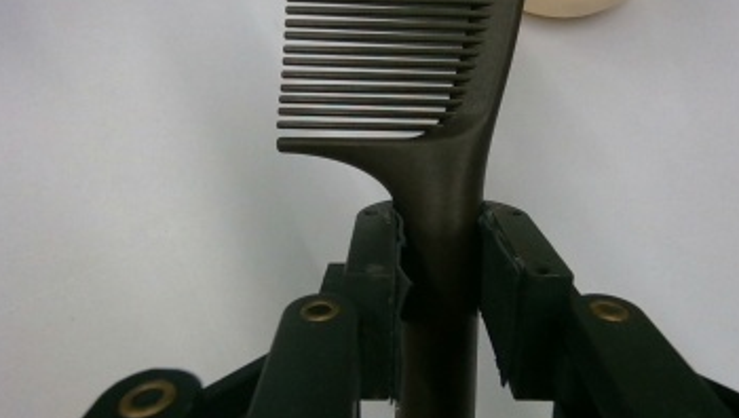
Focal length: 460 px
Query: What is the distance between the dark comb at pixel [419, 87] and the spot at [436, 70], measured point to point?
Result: 5 mm
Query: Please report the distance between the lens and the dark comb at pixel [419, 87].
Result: 94 mm
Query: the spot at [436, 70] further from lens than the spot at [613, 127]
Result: no
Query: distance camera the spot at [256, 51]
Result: 207 mm
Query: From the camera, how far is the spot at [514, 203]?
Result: 187 mm
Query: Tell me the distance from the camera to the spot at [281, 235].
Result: 180 mm
